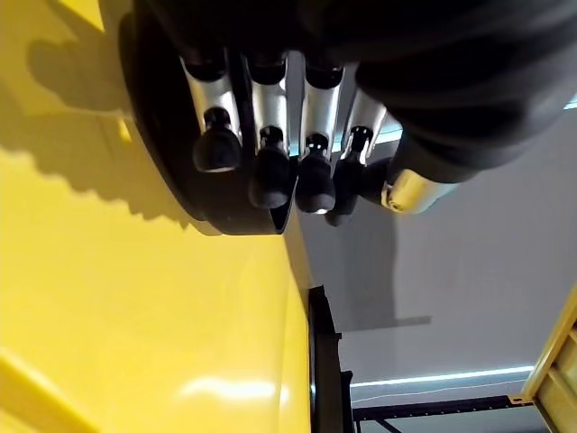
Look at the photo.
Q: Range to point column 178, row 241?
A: 14.1 cm or so.
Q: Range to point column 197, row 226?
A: 16.1 cm or so.
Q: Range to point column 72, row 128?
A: 9.1 cm or so.
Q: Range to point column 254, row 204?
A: 10.4 cm or so.
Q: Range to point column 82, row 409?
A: 8.3 cm or so.
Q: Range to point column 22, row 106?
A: 7.6 cm or so.
